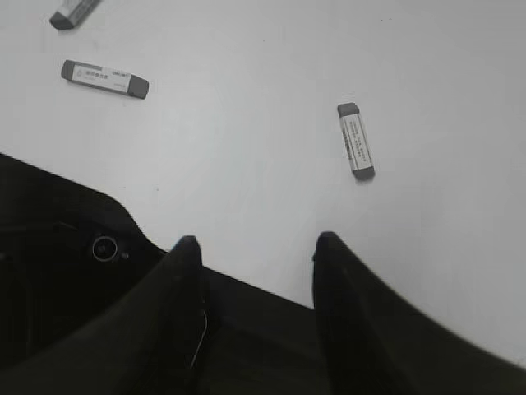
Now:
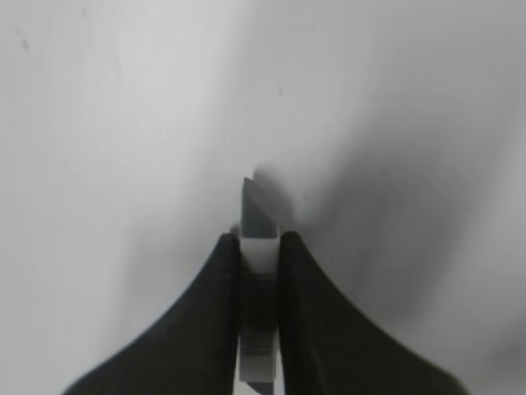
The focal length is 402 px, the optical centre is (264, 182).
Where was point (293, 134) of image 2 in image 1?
[350, 61]
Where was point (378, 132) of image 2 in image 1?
[378, 61]
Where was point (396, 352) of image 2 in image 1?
on the gripper
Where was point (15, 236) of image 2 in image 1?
[247, 95]
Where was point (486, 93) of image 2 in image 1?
[411, 50]
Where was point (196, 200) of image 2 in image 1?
[315, 83]
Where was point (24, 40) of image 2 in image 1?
[267, 27]
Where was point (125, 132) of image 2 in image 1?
[294, 57]
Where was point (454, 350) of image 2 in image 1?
[417, 150]
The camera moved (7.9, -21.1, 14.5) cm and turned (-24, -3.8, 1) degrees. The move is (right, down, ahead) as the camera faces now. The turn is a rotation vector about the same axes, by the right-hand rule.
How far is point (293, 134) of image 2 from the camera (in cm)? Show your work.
Match in image 1: (350, 61)
Lens distortion: small
Without the rotation = (350, 61) rotated by (24, 3.8, -1) degrees = (401, -172)
Shift in y = -172 - 134 = -306 px
Pixels from centre = -172 - 182 = -354 px
Depth = (focal length * move down - pixels from centre * move ahead) / shift = (402 * (-21.1) - (-354) * 14.5) / (-306) = (-8482.2 - (-5133)) / (-306) = -3349.2 / (-306) = 10.9 cm
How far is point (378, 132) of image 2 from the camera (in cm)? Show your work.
Match in image 1: (378, 61)
Lens distortion: small
Without the rotation = (378, 61) rotated by (24, 3.8, -1) degrees = (439, -175)
Shift in y = -175 - 132 = -307 px
Pixels from centre = -175 - 182 = -357 px
Depth = (focal length * move down - pixels from centre * move ahead) / shift = (402 * (-21.1) - (-357) * 14.5) / (-307) = (-8482.2 - (-5176.5)) / (-307) = -3305.7 / (-307) = 10.8 cm
